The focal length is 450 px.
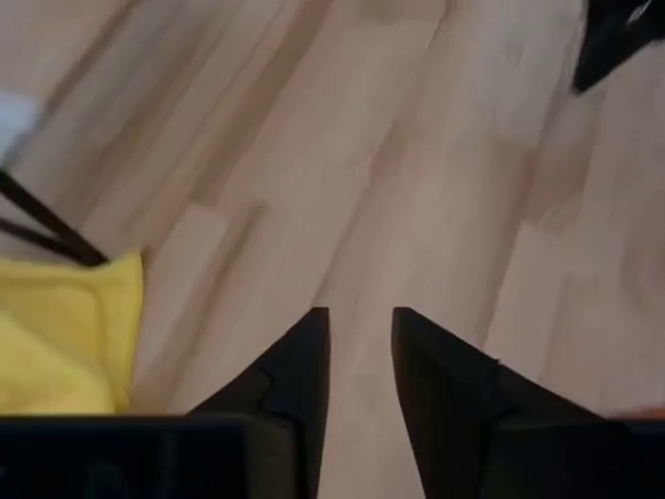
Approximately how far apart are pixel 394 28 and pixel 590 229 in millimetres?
284

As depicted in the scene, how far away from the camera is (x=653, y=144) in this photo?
0.446 m

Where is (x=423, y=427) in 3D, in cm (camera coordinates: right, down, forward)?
(1.7, 3.3, 8.3)

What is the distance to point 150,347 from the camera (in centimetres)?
34.2

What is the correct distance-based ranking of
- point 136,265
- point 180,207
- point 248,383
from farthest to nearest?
point 180,207 > point 136,265 > point 248,383

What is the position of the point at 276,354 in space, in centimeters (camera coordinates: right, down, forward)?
(-1.0, 1.8, 7.8)

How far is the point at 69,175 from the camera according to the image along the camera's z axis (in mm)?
392

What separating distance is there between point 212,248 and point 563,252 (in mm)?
304

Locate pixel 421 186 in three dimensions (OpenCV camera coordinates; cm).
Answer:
(8.1, -5.7, 41.0)

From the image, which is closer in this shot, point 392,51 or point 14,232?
point 14,232

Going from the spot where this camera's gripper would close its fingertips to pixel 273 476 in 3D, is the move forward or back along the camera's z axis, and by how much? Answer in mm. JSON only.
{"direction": "back", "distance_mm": 66}

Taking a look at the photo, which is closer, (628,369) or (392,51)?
(628,369)

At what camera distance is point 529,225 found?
0.403 meters

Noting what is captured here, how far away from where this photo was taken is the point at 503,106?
0.450m

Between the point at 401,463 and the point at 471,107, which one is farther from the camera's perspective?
the point at 471,107

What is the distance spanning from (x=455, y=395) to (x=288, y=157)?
1.197 ft

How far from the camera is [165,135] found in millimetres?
413

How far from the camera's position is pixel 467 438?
66mm

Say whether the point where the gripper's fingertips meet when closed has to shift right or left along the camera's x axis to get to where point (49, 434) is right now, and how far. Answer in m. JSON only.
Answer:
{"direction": "left", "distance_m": 0.030}

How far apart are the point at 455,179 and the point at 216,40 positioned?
27.9cm

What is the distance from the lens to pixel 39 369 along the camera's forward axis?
29.1 centimetres

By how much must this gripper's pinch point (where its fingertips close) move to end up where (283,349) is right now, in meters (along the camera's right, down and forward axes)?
(-0.017, -0.002, -0.029)

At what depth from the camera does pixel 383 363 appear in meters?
0.350

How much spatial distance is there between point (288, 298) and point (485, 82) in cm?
30.0

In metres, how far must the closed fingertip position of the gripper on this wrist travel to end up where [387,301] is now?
0.263

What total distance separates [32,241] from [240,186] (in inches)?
7.01

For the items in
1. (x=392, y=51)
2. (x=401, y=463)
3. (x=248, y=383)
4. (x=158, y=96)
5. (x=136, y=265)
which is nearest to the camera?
(x=248, y=383)
